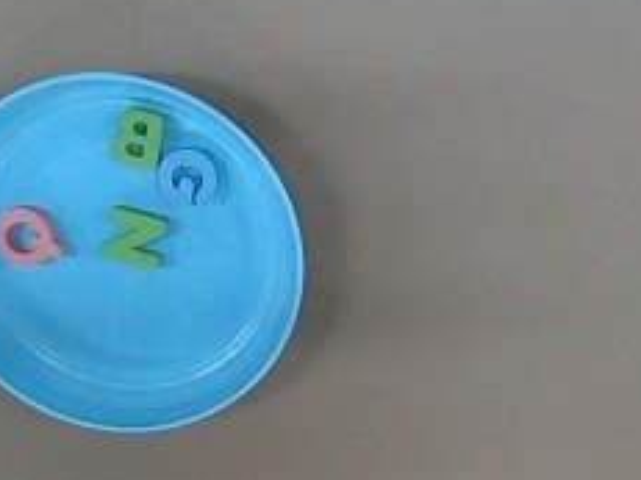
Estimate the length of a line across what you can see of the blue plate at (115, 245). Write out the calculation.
Physical size ≈ 19.4 cm
Edge pixels: (116, 76), (116, 428)
Apparent size = 428 - 76 = 352 px
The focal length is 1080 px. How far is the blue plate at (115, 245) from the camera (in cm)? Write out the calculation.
Depth = focal length * physical size / apparent size = 1080 * 19.4 / 352 = 59.5 cm
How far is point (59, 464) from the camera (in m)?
0.635
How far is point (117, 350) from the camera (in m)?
0.606
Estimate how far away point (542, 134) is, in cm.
57.8
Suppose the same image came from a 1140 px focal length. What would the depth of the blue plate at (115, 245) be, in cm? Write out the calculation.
Depth = focal length * physical size / apparent size = 1140 * 19.4 / 352 = 62.8 cm
